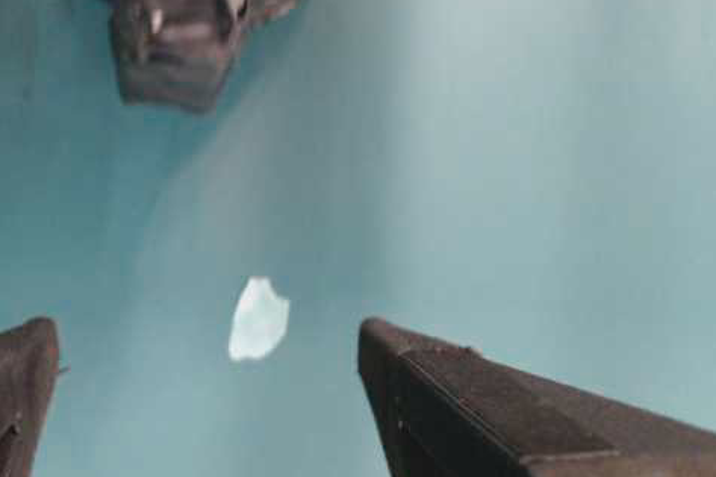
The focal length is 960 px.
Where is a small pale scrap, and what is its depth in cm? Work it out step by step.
Location: (256, 320)
Edge pixels: (254, 360), (266, 278)
Apparent size = √((266 − 254)² + (360 − 278)²) = 83 px
Real size ≈ 1.8 cm
Depth = focal length × real size / apparent size = 960 × 1.8 / 83 = 20.8 cm
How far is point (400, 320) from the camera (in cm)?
21.0
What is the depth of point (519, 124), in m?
0.217
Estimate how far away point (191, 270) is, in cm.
20.9
